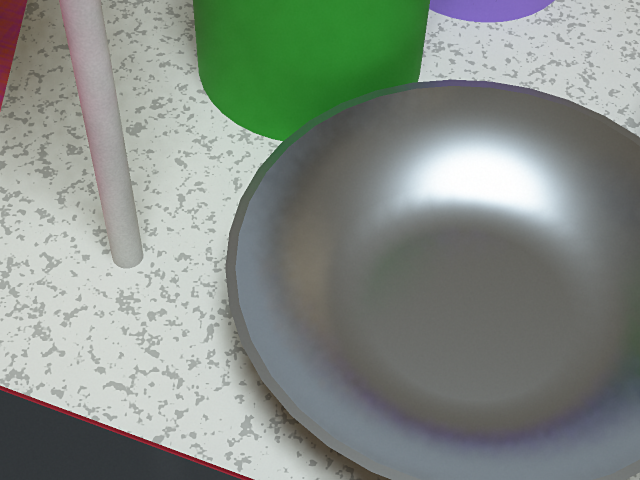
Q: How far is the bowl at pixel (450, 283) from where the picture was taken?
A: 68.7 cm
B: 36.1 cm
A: B
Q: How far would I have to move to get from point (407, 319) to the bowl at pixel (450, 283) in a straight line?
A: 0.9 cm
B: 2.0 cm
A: B
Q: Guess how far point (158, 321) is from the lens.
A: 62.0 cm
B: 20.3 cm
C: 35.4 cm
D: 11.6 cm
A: C
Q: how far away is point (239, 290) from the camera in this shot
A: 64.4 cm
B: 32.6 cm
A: B
